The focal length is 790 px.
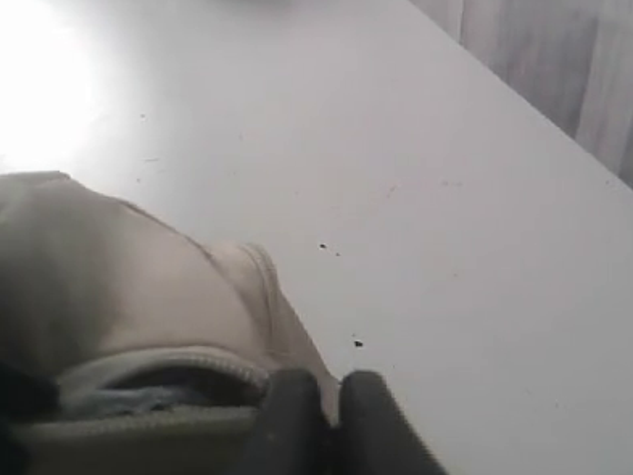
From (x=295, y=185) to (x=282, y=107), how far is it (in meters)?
0.108

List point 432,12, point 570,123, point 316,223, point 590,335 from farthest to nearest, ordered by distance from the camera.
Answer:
point 432,12
point 570,123
point 316,223
point 590,335

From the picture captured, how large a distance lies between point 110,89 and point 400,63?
0.808ft

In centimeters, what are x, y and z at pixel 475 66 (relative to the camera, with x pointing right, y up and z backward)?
(13.8, 14.7, -68.4)

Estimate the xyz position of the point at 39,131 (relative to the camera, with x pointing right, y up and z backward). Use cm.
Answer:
(-20.9, 8.0, -59.9)

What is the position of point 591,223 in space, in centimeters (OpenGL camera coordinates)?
(17.8, 0.9, -51.5)

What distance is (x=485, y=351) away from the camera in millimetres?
425

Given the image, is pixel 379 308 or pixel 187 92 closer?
pixel 379 308

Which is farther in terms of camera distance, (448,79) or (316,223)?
(448,79)

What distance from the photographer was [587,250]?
49.4cm

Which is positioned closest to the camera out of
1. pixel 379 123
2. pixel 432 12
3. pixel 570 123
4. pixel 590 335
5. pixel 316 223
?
pixel 590 335

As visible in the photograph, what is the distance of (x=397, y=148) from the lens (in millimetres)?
582

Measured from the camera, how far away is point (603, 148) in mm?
680

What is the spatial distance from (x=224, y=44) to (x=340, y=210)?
268 millimetres

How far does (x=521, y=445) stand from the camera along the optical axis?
0.380m

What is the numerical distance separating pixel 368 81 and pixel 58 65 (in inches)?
10.48

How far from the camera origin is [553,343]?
1.415 feet

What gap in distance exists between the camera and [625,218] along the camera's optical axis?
520 millimetres

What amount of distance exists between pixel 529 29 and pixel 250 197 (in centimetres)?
35.5

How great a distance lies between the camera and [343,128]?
23.75 inches

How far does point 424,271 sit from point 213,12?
1.355ft

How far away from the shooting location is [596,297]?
0.460 m
